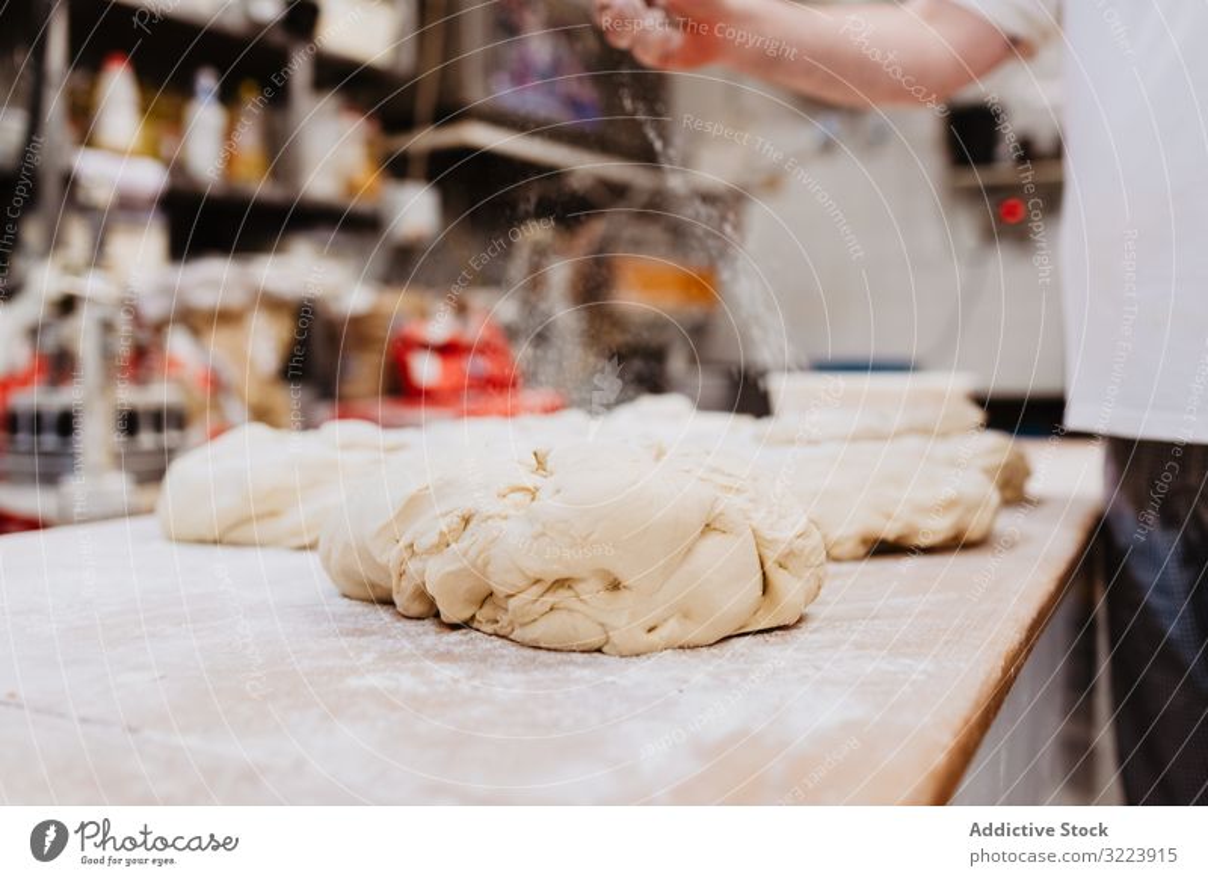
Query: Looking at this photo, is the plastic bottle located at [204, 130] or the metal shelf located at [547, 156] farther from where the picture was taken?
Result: The metal shelf
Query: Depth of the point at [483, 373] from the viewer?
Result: 274cm
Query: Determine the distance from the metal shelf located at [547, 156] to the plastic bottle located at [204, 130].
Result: 80cm
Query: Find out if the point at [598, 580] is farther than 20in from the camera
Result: Yep
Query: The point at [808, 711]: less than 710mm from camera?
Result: Nope
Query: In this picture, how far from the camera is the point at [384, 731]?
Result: 123cm
